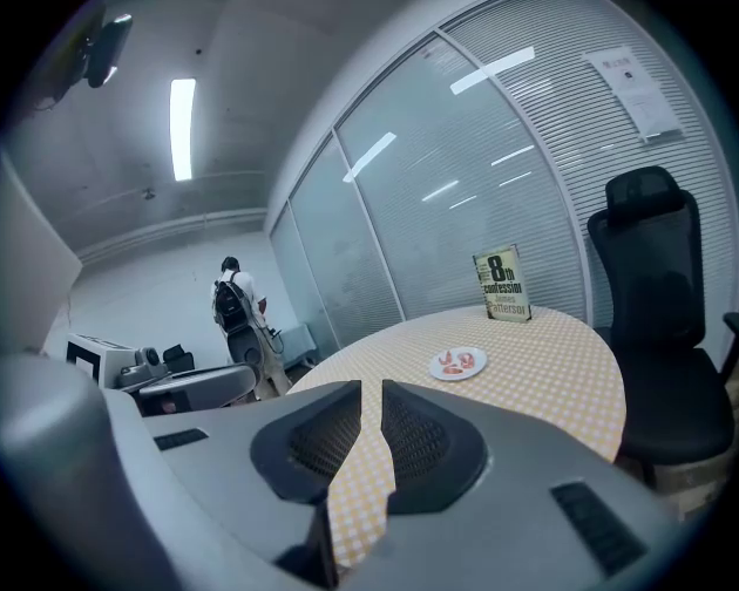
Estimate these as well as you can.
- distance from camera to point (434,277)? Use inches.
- Roughly 41.0 inches.
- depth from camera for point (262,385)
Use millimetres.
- That's 1484 millimetres.
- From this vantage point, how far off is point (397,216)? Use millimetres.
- Point (397,216) sits about 1087 millimetres away.
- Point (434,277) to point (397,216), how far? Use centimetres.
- My estimate is 46.2 centimetres.
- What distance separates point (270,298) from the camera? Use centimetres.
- That's 272.3 centimetres.
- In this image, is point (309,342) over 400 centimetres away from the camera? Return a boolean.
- False
